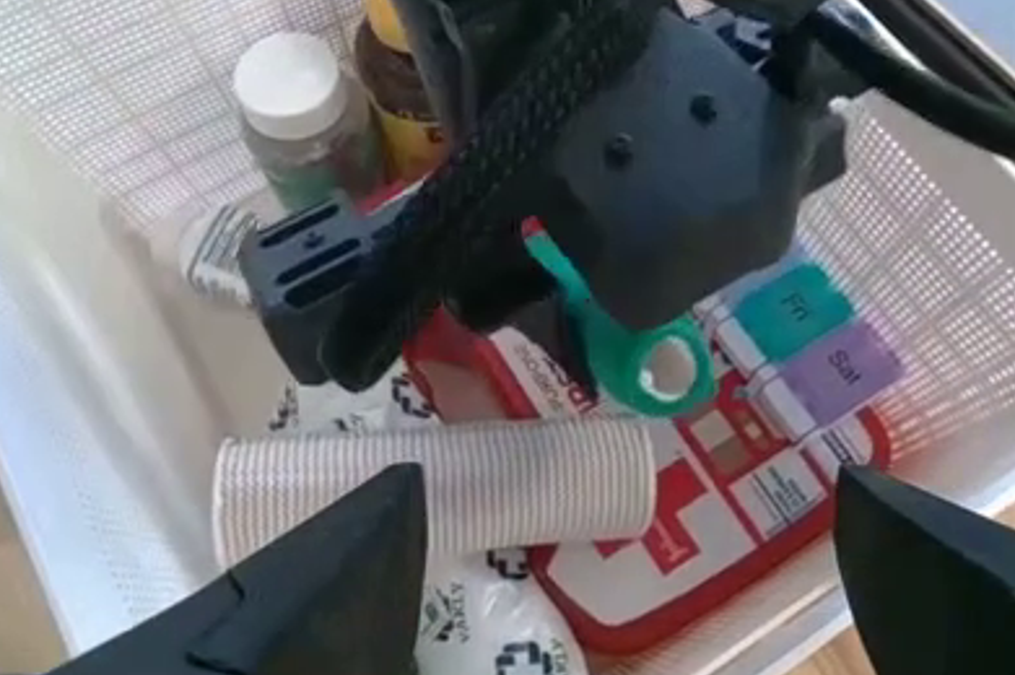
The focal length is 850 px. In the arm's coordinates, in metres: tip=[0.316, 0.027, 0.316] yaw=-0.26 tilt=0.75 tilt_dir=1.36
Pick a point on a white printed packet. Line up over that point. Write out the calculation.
White printed packet: at (491, 660)
Going straight down, the gripper lands at: (619, 631)
Error right in the image ≈ -0.049 m
Error up in the image ≈ -0.012 m
Image right, in the arm's axes = (cos(yaw), sin(yaw)) = (cos(-0.26), sin(-0.26)) = (0.966, -0.257)
Image up, in the arm's axes = (-sin(yaw), cos(yaw)) = (0.257, 0.966)
Move = error right * image right + error up * image up = -0.049 * (0.966, -0.257) + (-0.012) * (0.257, 0.966) = (-0.050, 0.001) m
Target = tip + move = (0.316, 0.027) + (-0.050, 0.001) = (0.266, 0.028) m
Length of the move = sqrt((-0.050)^2 + 0.001^2) = 0.050 m
Already lined up (within 0.02 m)? 0.050 >= 0.02, so no
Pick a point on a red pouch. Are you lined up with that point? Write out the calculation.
Red pouch: at (691, 520)
Going straight down, the gripper lands at: (619, 631)
Error right in the image ≈ 0.031 m
Error up in the image ≈ 0.043 m
Image right, in the arm's axes = (cos(yaw), sin(yaw)) = (cos(-0.26), sin(-0.26)) = (0.966, -0.257)
Image up, in the arm's axes = (-sin(yaw), cos(yaw)) = (0.257, 0.966)
Move = error right * image right + error up * image up = 0.031 * (0.966, -0.257) + 0.043 * (0.257, 0.966) = (0.041, 0.034) m
Target = tip + move = (0.316, 0.027) + (0.041, 0.034) = (0.357, 0.061) m
Length of the move = sqrt(0.041^2 + 0.034^2) = 0.053 m
Lined up (within 0.02 m)? 0.053 >= 0.02, so no
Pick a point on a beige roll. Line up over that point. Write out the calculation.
Beige roll: at (447, 486)
Going straight down, the gripper lands at: (619, 631)
Error right in the image ≈ -0.065 m
Error up in the image ≈ 0.050 m
Image right, in the arm's axes = (cos(yaw), sin(yaw)) = (cos(-0.26), sin(-0.26)) = (0.966, -0.257)
Image up, in the arm's axes = (-sin(yaw), cos(yaw)) = (0.257, 0.966)
Move = error right * image right + error up * image up = -0.065 * (0.966, -0.257) + 0.050 * (0.257, 0.966) = (-0.050, 0.065) m
Target = tip + move = (0.316, 0.027) + (-0.050, 0.065) = (0.266, 0.092) m
Length of the move = sqrt((-0.050)^2 + 0.065^2) = 0.082 m
Already lined up (within 0.02 m)? 0.082 >= 0.02, so no
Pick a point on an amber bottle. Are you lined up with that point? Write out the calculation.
Amber bottle: at (398, 97)
Going straight down, the gripper lands at: (619, 631)
Error right in the image ≈ -0.102 m
Error up in the image ≈ 0.244 m
Image right, in the arm's axes = (cos(yaw), sin(yaw)) = (cos(-0.26), sin(-0.26)) = (0.966, -0.257)
Image up, in the arm's axes = (-sin(yaw), cos(yaw)) = (0.257, 0.966)
Move = error right * image right + error up * image up = -0.102 * (0.966, -0.257) + 0.244 * (0.257, 0.966) = (-0.036, 0.262) m
Target = tip + move = (0.316, 0.027) + (-0.036, 0.262) = (0.280, 0.289) m
Length of the move = sqrt((-0.036)^2 + 0.262^2) = 0.264 m
Lined up (within 0.02 m)? 0.264 >= 0.02, so no
